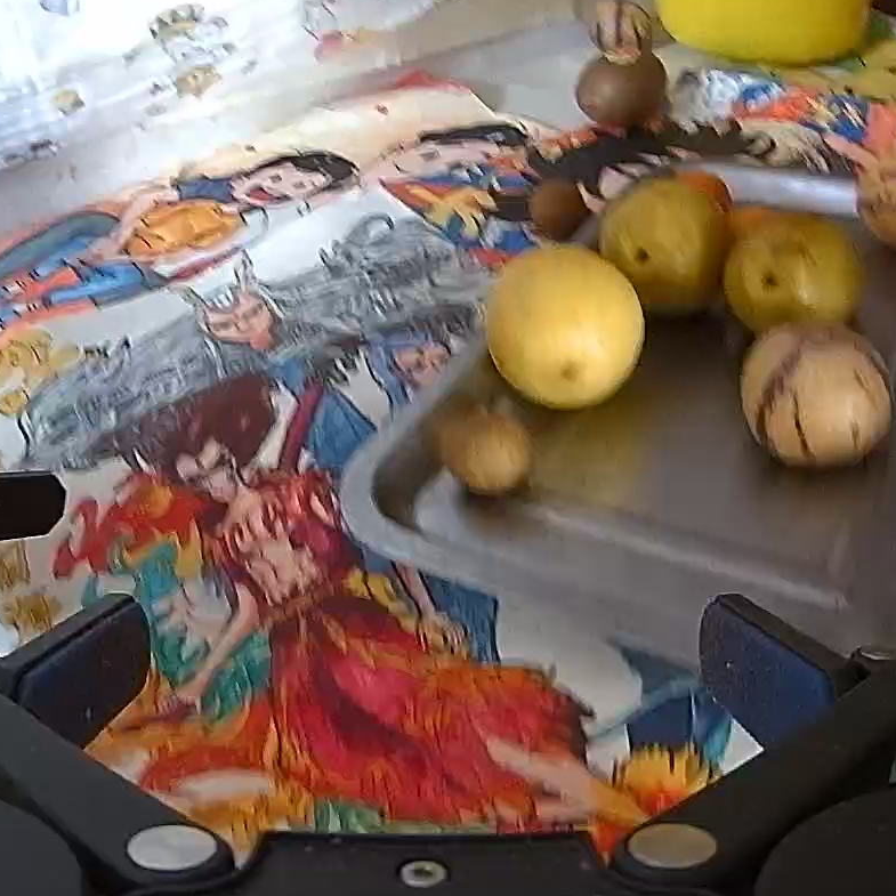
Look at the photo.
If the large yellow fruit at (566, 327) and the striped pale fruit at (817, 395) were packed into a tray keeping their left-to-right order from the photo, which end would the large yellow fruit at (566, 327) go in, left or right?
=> left
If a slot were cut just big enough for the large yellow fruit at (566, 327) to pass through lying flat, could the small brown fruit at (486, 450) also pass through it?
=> yes
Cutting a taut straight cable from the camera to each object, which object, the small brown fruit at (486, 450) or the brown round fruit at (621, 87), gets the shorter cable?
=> the small brown fruit
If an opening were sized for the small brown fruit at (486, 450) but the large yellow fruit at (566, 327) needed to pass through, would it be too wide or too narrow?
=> too narrow
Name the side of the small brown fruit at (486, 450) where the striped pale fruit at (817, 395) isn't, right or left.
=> left
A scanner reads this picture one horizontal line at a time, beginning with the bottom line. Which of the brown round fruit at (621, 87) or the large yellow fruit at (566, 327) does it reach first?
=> the large yellow fruit
